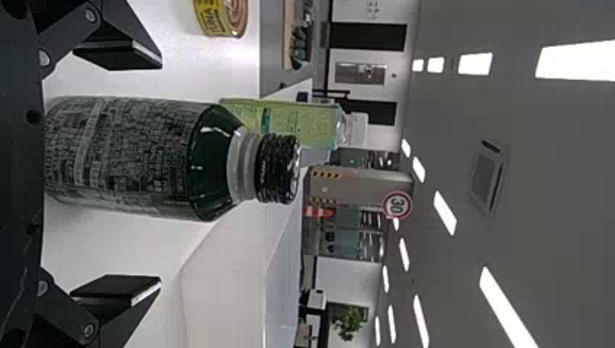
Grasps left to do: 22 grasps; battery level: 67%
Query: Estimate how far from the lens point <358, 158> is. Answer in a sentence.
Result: From the viewpoint of this photo, point <358, 158> is 11.36 meters away.
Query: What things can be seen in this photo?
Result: There are two bottles, a small yellow tin, a white table, a round sign, a plant, ceiling lights and black gripper fingers.
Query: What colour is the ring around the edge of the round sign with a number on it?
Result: The ring around the sign is red.
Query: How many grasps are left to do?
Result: 22 grasps
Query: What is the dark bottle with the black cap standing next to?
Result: A yellow-green bottle
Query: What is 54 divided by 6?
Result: It is 9
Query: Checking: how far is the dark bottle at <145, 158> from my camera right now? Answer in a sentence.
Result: In camera coordinates, the dark bottle at <145, 158> has a depth of 0.18 meters.
